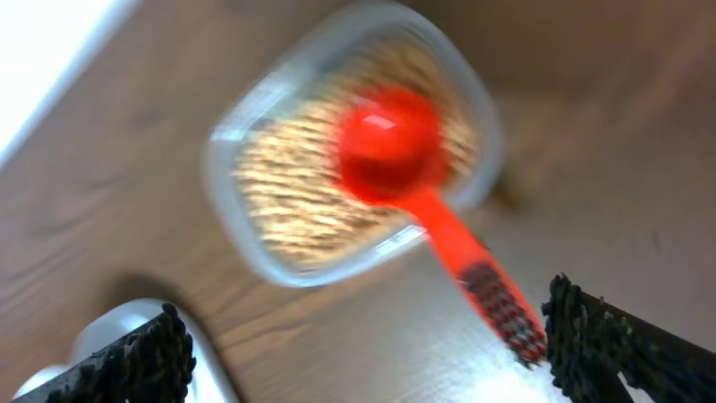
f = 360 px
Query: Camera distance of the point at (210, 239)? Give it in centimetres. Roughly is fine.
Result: 32 centimetres
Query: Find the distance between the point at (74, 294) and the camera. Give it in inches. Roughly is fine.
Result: 15 inches
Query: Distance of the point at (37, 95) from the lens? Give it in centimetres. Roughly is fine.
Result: 38 centimetres
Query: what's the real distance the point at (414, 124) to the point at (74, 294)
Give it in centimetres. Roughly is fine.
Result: 41 centimetres
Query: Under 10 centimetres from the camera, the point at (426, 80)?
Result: No
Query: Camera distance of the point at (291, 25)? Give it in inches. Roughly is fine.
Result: 11 inches
